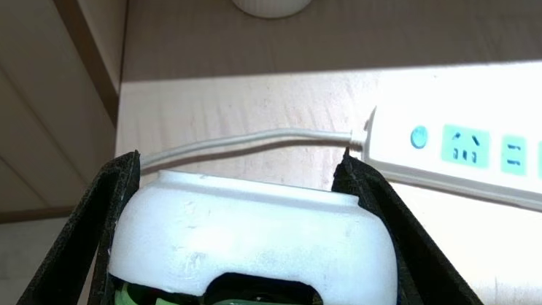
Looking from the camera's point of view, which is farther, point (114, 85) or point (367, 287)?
point (114, 85)

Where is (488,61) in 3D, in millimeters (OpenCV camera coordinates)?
(185, -77, 449)

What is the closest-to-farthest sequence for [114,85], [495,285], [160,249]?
[160,249] → [495,285] → [114,85]

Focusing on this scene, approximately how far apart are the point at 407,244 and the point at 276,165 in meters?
0.295

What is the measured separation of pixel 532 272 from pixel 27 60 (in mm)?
450

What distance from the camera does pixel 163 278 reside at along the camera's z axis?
0.070 meters

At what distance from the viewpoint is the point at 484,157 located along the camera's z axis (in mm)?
372

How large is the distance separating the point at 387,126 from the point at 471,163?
0.064 metres

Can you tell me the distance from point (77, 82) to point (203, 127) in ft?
0.532

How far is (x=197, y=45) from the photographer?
1.468ft

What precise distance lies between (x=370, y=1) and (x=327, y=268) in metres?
0.444

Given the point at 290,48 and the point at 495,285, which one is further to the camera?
the point at 290,48

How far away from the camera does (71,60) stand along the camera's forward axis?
420 mm

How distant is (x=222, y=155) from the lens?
39.3 cm

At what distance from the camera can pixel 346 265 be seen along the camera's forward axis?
7.5cm

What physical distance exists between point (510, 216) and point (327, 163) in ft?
0.458

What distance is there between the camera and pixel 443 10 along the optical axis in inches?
18.74

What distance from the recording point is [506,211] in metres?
0.382

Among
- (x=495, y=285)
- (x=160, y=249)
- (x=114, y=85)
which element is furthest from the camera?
(x=114, y=85)

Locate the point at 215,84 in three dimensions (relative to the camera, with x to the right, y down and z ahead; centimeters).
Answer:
(-5.2, -6.1, 42.7)

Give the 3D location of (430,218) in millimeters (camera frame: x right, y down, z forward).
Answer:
(118, 51, 377)

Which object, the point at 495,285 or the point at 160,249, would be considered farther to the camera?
the point at 495,285

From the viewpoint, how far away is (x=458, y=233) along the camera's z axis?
0.373 metres
